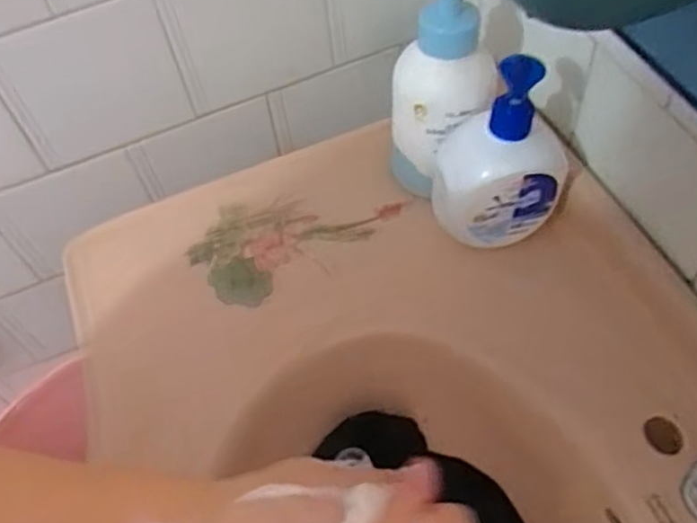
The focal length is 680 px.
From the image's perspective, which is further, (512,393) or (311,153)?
(311,153)

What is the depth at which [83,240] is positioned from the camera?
601 mm

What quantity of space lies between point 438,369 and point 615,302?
141 mm

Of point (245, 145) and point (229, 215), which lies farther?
point (245, 145)

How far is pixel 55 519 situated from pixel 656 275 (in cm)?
42.5

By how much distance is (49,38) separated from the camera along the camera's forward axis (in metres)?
0.561

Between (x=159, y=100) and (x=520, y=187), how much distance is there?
0.359m

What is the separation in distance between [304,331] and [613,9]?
33.8 centimetres

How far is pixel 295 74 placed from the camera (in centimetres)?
69.8

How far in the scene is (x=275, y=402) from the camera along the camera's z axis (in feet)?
1.752

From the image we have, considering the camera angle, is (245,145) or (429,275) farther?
(245,145)

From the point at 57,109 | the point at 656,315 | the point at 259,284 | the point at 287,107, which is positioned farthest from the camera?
the point at 287,107

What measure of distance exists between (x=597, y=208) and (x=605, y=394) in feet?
0.469

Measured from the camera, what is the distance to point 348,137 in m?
0.642

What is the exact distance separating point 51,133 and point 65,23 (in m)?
0.115

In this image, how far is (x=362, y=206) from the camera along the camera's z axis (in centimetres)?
60.2

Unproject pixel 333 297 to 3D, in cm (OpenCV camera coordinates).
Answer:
(-1.2, 2.9, 54.8)

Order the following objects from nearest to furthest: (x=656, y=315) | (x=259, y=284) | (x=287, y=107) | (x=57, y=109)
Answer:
(x=656, y=315) < (x=259, y=284) < (x=57, y=109) < (x=287, y=107)

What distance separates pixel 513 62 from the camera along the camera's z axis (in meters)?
0.463

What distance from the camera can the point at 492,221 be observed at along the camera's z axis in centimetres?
53.5

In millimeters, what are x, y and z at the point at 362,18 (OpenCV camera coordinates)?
(14, -242, 683)

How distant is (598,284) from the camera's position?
52.3 cm

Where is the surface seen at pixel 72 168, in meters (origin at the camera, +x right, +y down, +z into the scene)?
(-0.271, -0.091, 0.668)
